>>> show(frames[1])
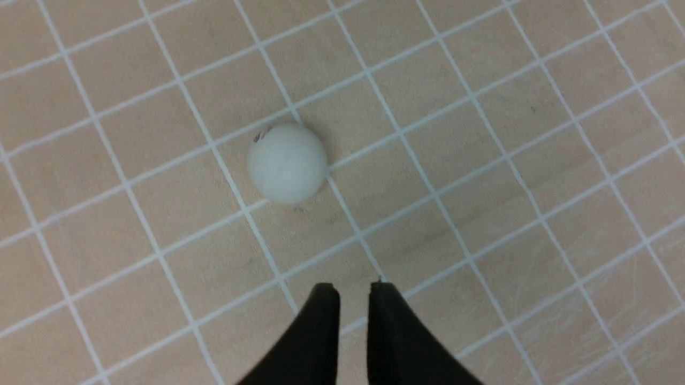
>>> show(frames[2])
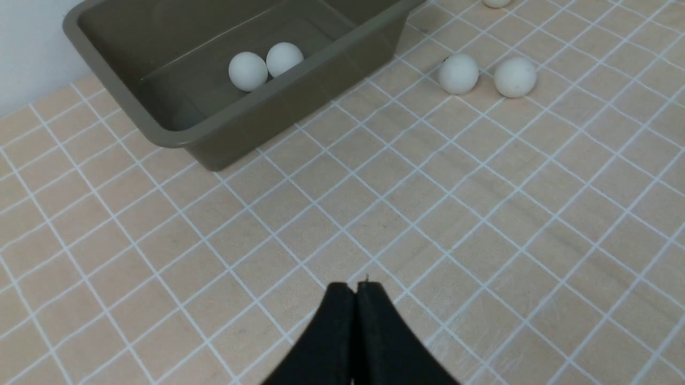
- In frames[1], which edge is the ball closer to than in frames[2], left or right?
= left
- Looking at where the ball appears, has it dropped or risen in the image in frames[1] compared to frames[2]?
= dropped
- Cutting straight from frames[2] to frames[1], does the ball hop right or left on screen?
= left
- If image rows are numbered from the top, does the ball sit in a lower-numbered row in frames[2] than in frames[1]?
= yes
